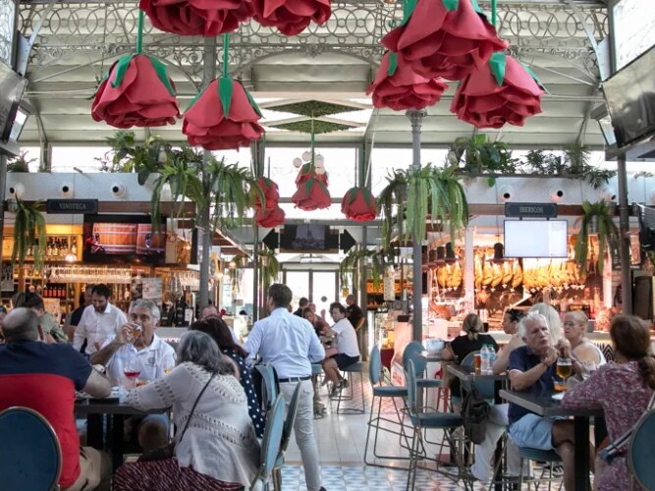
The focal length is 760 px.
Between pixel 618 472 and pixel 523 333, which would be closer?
pixel 618 472

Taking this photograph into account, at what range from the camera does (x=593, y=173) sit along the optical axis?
11.7m

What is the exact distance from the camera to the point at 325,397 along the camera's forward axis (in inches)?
452

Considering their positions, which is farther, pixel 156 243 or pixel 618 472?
pixel 156 243

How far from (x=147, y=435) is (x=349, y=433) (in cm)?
394

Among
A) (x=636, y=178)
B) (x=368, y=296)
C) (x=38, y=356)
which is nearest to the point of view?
(x=38, y=356)

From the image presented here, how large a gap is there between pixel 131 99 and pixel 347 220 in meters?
15.1

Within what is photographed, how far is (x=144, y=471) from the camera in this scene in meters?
3.48

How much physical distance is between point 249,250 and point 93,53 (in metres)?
9.14

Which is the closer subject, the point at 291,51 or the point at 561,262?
the point at 291,51

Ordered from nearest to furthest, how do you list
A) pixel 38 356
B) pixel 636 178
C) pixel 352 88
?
pixel 38 356, pixel 636 178, pixel 352 88

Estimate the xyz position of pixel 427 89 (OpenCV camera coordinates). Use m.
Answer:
(0.38, -0.59, 2.89)

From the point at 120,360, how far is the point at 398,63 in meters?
3.38

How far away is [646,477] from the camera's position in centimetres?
347

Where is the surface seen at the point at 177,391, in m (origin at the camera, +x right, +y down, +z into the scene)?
(-0.70, 0.68, 3.51)

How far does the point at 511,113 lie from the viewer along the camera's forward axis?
2895mm

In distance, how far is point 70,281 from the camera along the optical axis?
13774 mm

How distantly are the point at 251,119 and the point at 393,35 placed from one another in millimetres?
987

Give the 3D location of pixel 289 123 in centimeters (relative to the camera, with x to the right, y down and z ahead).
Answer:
(-57, -181, 1128)

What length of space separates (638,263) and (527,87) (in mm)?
11969

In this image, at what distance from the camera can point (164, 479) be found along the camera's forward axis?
3431mm

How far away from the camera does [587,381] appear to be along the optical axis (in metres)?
3.86

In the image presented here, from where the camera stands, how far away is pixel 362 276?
62.1 ft
